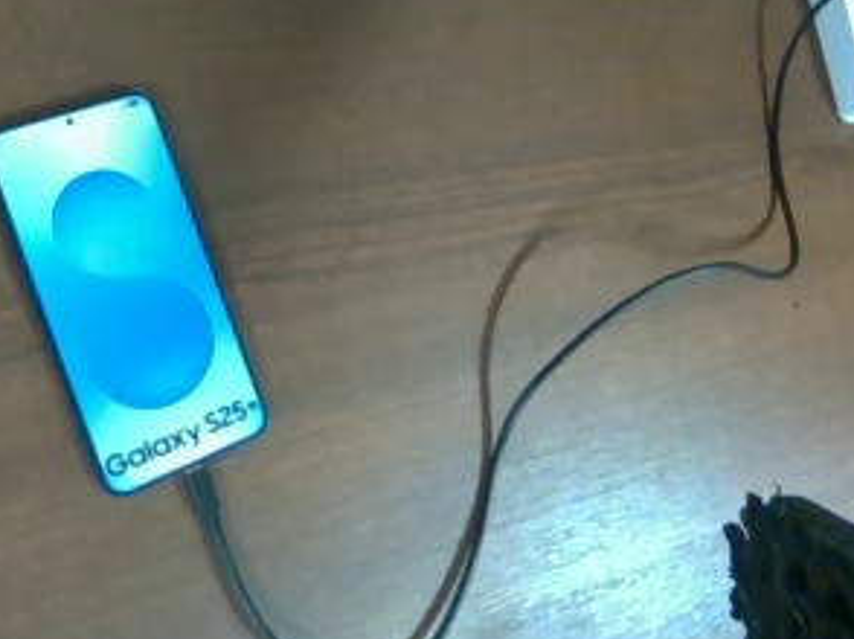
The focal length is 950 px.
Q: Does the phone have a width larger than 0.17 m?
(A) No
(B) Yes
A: A
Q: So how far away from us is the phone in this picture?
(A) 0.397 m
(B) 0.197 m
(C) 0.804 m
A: A
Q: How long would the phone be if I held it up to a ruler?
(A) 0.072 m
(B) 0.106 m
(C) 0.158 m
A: C
